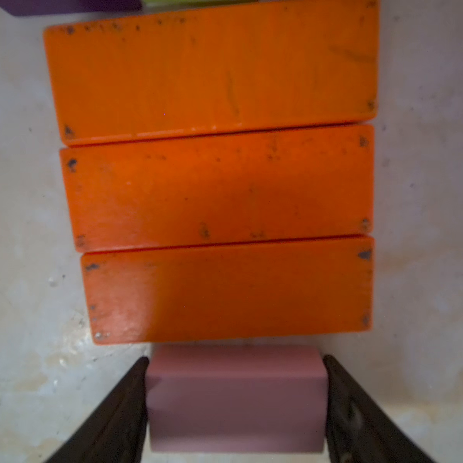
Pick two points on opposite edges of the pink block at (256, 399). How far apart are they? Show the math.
Real size ≈ 5.8 cm
Endpoints: (146, 399), (326, 399)
Size in the image = 326 - 146 = 180 px
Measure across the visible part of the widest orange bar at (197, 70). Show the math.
Real size ≈ 9.0 cm
Endpoints: (52, 83), (377, 56)
Size in the image = √((377 - 52)² + (83 - 56)²) = 326 px
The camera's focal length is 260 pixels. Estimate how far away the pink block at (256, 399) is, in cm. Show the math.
Distance = focal length × real size / size in the image = 260 × 5.8 / 180 = 8.4 cm
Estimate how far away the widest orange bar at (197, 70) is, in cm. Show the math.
Distance = focal length × real size / size in the image = 260 × 9.0 / 326 = 7.2 cm
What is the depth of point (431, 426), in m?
0.104
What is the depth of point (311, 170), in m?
0.075
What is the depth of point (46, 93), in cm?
8.6
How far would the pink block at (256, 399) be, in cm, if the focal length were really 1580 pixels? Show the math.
Distance = focal length × real size / size in the image = 1580 × 5.8 / 180 = 50.9 cm
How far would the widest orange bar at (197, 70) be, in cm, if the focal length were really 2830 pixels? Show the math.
Distance = focal length × real size / size in the image = 2830 × 9.0 / 326 = 78.1 cm
